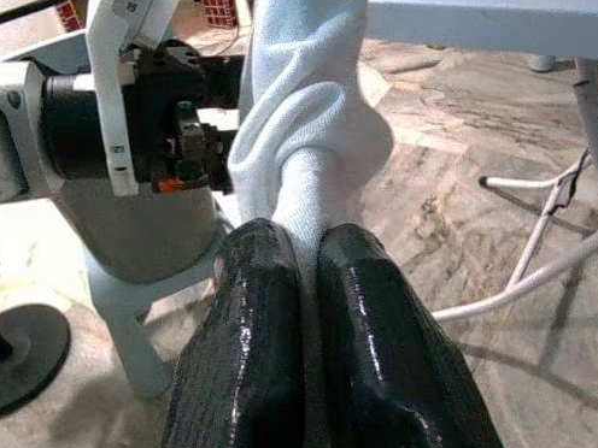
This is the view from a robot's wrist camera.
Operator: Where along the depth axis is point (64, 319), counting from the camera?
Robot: about 1.208m
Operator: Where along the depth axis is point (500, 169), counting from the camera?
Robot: about 1.383m
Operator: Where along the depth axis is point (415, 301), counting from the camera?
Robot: about 0.069m
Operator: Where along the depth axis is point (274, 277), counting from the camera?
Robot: about 0.069m
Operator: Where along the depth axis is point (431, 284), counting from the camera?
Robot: about 1.116m
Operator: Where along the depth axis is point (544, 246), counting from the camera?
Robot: about 1.150m
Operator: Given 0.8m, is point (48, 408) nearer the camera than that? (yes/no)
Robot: no
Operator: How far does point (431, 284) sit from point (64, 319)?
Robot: about 0.900m
